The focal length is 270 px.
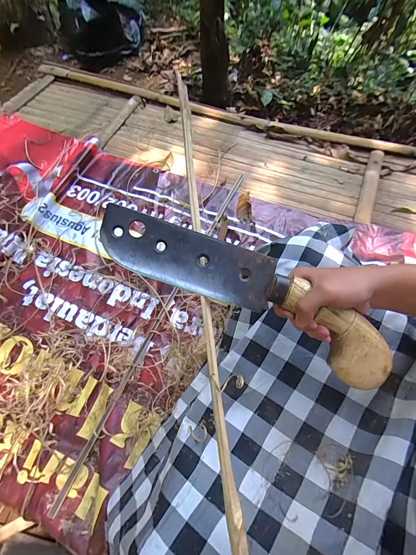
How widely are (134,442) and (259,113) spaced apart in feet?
5.87

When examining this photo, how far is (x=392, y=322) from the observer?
15.48 inches

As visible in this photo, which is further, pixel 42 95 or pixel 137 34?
pixel 137 34

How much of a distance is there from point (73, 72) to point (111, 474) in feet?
4.73

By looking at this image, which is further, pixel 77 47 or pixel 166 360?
pixel 77 47

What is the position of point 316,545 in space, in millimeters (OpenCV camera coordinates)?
(111, 273, 275)

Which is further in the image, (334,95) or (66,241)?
(334,95)

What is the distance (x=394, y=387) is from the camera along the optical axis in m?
0.36

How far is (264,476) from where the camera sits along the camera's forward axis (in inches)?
13.31

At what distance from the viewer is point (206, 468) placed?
348 mm

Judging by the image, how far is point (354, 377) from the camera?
316 millimetres

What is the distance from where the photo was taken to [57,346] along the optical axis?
59.5 cm

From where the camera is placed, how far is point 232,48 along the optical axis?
1900mm

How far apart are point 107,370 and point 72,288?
0.789 feet

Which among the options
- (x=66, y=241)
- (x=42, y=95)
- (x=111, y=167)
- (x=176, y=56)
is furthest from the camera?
(x=176, y=56)

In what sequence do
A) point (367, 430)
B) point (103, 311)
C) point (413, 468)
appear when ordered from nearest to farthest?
point (413, 468)
point (367, 430)
point (103, 311)

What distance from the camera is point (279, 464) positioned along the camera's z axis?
1.131 ft

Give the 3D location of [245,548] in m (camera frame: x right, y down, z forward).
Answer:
(0.037, 0.265, 0.265)

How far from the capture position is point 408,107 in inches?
59.99

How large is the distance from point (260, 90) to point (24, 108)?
1230 millimetres

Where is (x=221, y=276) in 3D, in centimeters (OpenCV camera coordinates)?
(1.6, -0.2, 32.3)

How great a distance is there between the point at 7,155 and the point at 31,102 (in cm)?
33.0

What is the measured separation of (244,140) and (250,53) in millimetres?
1111
